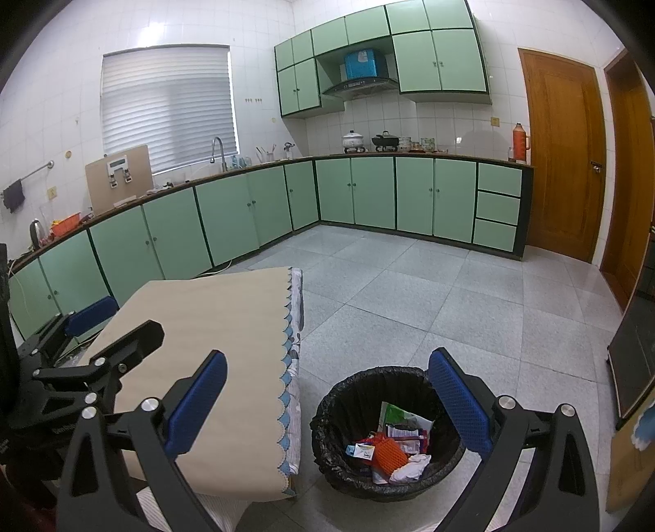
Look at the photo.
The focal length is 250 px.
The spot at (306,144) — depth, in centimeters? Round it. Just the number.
304
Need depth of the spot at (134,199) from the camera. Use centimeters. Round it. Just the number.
138
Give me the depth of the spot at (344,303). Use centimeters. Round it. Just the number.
142
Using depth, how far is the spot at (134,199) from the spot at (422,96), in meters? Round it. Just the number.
2.57
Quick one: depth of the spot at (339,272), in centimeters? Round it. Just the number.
175
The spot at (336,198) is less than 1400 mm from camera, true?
no
